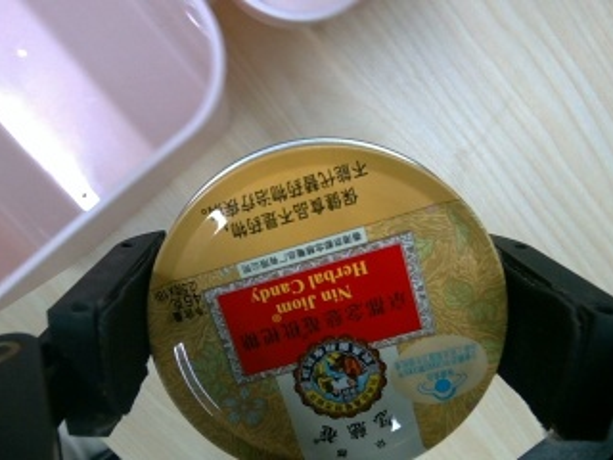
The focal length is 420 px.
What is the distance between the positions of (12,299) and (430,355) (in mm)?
249

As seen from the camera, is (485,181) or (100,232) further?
(485,181)

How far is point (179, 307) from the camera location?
6.9cm

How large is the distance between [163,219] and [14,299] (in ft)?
0.327

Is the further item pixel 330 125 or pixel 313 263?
pixel 330 125

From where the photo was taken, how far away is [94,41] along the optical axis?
21.9cm

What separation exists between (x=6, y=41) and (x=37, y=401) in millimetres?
244

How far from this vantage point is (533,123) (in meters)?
0.261

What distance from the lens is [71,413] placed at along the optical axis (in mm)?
63

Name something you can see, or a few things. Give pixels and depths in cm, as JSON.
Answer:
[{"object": "round gold tin", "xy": [324, 305], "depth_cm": 6.9}]

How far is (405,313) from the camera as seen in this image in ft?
0.231

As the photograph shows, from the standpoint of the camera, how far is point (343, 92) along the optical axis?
0.801 ft

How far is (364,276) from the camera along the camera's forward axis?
2.70 inches

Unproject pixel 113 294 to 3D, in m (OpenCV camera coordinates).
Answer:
(-0.031, 0.010, 0.064)

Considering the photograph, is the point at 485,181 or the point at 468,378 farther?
the point at 485,181

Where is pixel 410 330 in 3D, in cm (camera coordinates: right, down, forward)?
(1.7, 1.7, 7.1)

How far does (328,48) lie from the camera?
0.239 m

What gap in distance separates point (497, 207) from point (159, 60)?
0.219 meters
